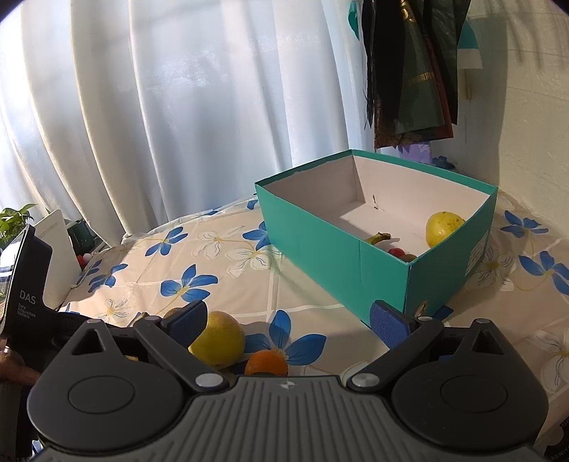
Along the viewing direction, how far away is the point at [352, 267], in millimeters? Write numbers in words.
Two hundred forty-seven millimetres.
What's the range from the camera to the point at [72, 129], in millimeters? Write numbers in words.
Four hundred sixty-seven millimetres.
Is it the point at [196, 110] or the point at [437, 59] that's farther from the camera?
The point at [196, 110].
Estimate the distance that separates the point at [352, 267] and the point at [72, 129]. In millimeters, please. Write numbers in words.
Seven hundred twenty-two millimetres.
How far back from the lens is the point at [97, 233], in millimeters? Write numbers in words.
Five hundred ninety millimetres.
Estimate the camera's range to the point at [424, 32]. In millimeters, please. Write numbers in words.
Two hundred eighty-one millimetres.
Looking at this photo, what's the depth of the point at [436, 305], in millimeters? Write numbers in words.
Two hundred forty-three millimetres.
